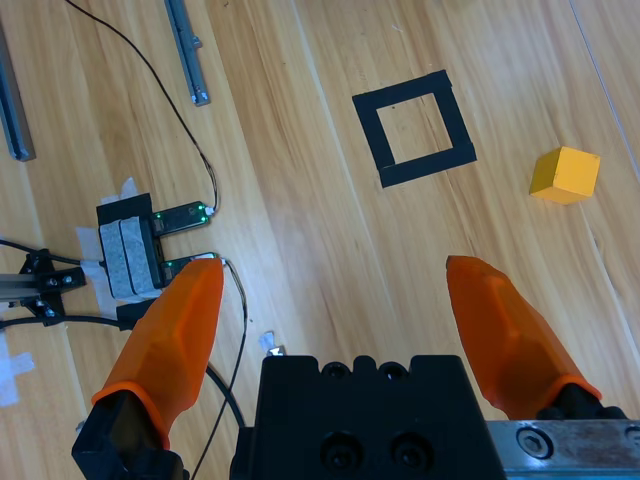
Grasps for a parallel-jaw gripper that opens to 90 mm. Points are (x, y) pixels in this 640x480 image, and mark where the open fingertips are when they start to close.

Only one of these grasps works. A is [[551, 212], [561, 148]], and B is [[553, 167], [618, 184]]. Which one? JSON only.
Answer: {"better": "A", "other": "finger_hits_object"}

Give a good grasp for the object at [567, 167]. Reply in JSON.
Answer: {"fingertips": [[541, 218], [570, 142]]}

